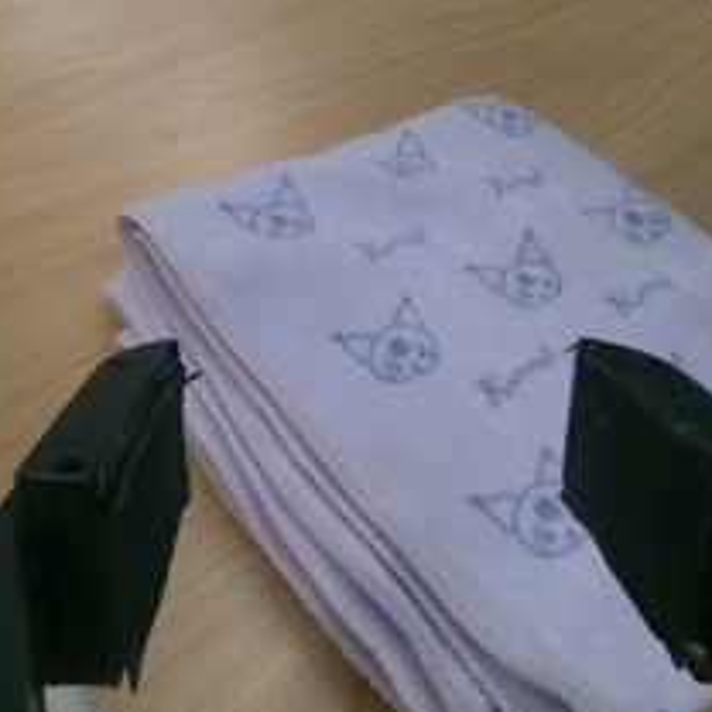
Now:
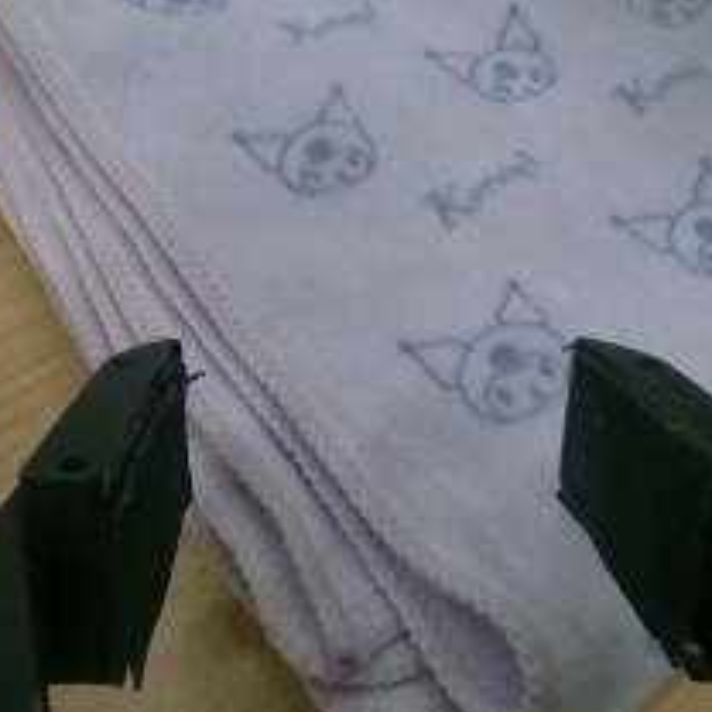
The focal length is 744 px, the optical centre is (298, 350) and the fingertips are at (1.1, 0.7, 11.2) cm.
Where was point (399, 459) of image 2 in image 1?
[479, 585]
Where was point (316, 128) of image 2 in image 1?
[393, 329]
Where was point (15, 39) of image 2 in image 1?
[169, 261]
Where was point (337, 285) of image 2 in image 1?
[421, 453]
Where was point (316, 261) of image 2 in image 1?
[404, 435]
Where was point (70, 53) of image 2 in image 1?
[211, 272]
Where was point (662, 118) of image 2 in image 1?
[642, 320]
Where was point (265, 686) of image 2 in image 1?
out of view
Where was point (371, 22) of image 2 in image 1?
[424, 242]
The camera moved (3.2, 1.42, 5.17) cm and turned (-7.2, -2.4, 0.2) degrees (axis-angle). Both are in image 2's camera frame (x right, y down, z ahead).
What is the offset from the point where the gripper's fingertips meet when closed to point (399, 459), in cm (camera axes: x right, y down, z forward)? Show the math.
Match in image 1: (479, 585)
Lens distortion: small
Corrected for the turn = (479, 585) rotated by (7.2, 2.4, -0.2) degrees = (507, 487)
Shift in x = 507 - 399 = 108 px
Pixels from centre = 507 - 298 = 209 px
Depth = (focal length * move right - pixels from centre * move ahead) / shift = (744 * 3.2 - 209 * 5.17) / 108 = (2380.8 - 1080.53) / 108 = 1300.27 / 108 = 12.0 cm
Right of the camera = (x - centre x) * depth / focal length = (399 - 298) * 12.0 / 744 = 1.6 cm
Down from the camera = (y - centre y) * depth / focal length = (459 - 350) * 12.0 / 744 = 1.8 cm
From the fingertips = (right, down, depth) - fingertips = (1.6, 1.8, 12.0) - (1.1, 0.7, 11.2) = (0.5, 1.1, 0.8) cm
Would closing now pinch that exact spot? maybe
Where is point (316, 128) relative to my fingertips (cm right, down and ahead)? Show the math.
Match in image 1: (393, 329)
Lens distortion: small
Corrected for the turn = (393, 329) rotated by (7.2, 2.4, -0.2) degrees = (426, 234)
Shift in x = 426 - 316 = 110 px
Pixels from centre = 426 - 298 = 128 px
Depth = (focal length * move right - pixels from centre * move ahead) / shift = (744 * 3.2 - 128 * 5.17) / 110 = (2380.8 - 661.76) / 110 = 1719.04 / 110 = 15.6 cm
Right of the camera = (x - centre x) * depth / focal length = (316 - 298) * 15.6 / 744 = 0.4 cm
Down from the camera = (y - centre y) * depth / focal length = (128 - 350) * 15.6 / 744 = -4.7 cm
From the fingertips = (right, down, depth) - fingertips = (0.4, -4.7, 15.6) - (1.1, 0.7, 11.2) = (-0.7, -5.4, 4.4) cm
Would closing now pinch that exact spot? no
